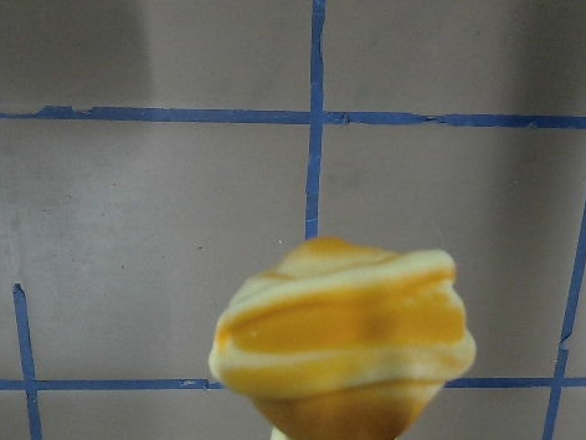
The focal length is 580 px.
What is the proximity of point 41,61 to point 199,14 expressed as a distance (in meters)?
0.125

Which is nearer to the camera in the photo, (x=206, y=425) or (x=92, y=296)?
(x=92, y=296)

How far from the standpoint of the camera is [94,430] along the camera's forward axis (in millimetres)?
528

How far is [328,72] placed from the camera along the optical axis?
458 millimetres

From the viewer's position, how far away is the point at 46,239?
0.479 metres

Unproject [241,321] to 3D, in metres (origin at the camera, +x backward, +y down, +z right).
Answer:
(-0.130, 0.023, -0.012)

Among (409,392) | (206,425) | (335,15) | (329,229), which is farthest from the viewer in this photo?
(206,425)

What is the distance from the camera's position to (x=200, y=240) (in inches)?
19.17

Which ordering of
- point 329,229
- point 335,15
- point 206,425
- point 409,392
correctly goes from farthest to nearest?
point 206,425 > point 329,229 > point 335,15 > point 409,392

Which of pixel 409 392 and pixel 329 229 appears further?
pixel 329 229

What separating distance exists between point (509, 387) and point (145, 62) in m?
0.431

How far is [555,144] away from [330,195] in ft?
0.627

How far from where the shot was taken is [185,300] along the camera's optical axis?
0.500 metres

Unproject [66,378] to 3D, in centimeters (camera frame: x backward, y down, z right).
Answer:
(-51.3, 14.2, -20.3)

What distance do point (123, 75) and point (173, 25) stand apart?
5.4 centimetres

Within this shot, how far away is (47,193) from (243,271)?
0.564ft

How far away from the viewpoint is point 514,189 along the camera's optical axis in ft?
1.607

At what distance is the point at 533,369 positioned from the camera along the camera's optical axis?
53.5 cm

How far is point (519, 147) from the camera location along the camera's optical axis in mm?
481

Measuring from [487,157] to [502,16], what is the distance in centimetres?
10.9

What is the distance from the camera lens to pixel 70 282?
0.490m

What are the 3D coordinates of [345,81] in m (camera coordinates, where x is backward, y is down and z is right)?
(-0.460, -0.109, 0.042)

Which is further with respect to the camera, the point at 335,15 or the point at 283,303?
the point at 335,15
